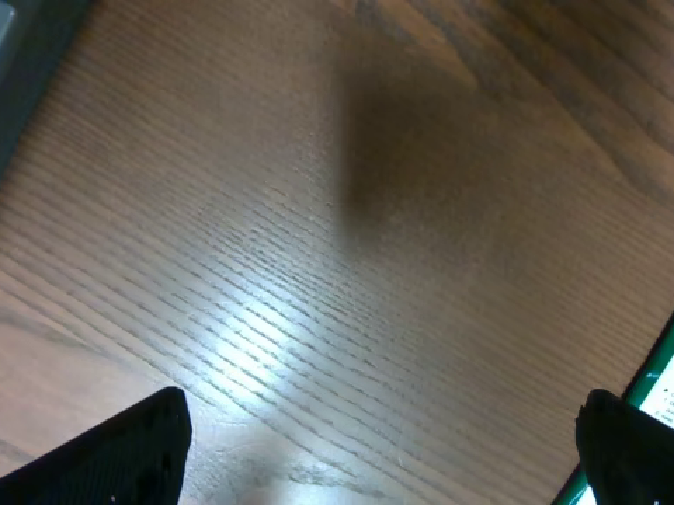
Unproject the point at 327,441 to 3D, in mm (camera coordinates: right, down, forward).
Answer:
(-4, 89, 216)

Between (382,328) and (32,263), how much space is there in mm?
157

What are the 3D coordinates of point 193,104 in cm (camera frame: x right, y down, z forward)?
(-5.9, -6.2, 19.6)

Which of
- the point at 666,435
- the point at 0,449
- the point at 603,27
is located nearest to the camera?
the point at 666,435

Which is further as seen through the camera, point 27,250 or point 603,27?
point 27,250

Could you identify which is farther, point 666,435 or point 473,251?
point 473,251

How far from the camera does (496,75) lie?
18.4cm

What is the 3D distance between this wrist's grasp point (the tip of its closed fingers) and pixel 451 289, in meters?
0.12

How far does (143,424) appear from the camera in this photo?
8.2cm

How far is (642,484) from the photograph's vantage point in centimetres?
6.9

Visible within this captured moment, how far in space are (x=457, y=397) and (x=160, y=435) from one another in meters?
0.15

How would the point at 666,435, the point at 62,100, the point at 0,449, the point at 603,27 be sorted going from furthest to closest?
the point at 0,449 > the point at 62,100 > the point at 603,27 > the point at 666,435

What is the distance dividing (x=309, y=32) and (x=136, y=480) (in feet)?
0.55

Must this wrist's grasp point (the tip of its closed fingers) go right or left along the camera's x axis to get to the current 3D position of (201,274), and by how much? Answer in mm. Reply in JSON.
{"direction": "left", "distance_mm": 67}

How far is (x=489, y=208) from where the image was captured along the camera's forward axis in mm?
193

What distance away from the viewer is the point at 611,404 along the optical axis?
3.10 inches

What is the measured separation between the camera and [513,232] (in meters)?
0.19

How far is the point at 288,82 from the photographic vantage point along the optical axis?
192 millimetres

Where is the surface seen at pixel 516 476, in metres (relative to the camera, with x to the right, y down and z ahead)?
(0.087, 0.108, 0.212)

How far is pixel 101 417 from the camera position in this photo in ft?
0.73

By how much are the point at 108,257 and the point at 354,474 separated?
0.15 metres

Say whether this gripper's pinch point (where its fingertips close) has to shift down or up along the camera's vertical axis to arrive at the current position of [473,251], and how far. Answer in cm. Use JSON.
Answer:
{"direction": "up", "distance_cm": 3.4}

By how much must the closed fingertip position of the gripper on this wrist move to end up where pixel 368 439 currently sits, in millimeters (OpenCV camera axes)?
(7, 55, 119)

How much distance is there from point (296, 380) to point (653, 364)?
0.16m

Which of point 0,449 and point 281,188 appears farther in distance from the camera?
point 0,449

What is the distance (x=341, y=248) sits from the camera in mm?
201

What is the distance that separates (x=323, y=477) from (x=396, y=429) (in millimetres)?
43
